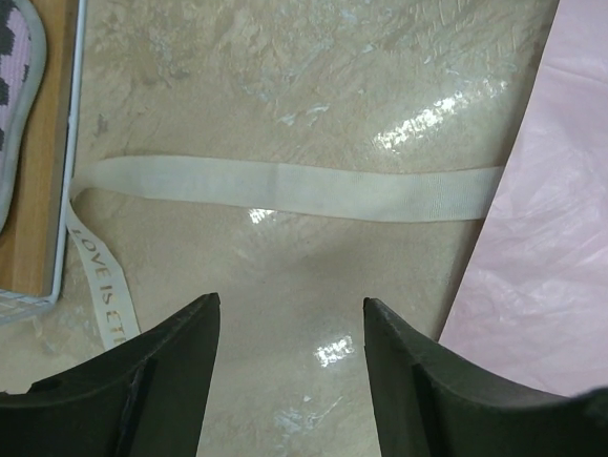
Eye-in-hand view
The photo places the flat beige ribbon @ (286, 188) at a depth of 8.6 inches.
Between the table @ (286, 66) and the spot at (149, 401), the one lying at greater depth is the table @ (286, 66).
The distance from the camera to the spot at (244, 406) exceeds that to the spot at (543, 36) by 1.7 inches.
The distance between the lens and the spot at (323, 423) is 9.1 inches.
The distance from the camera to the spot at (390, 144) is 8.3 inches.
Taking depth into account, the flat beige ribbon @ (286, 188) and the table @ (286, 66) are 2.5 inches apart.
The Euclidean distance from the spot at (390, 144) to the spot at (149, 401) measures 6.6 inches.
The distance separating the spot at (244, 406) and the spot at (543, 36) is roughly 9.9 inches.
